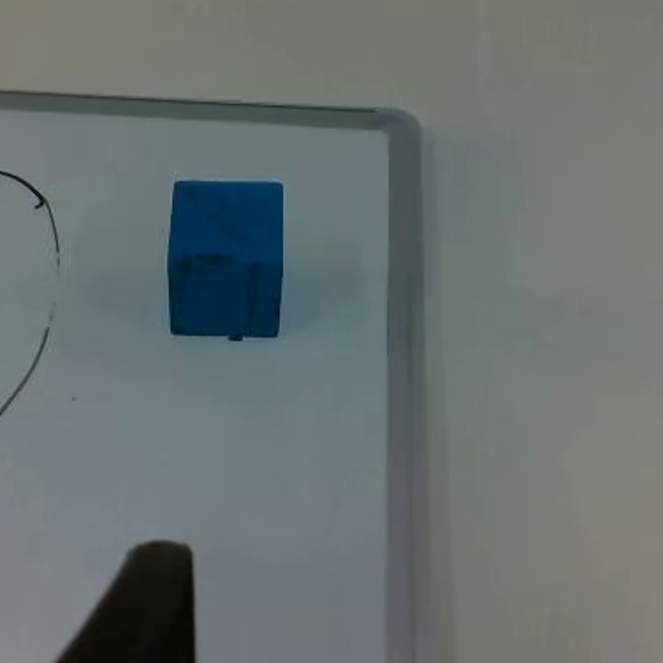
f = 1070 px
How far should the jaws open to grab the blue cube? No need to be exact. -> 5 centimeters
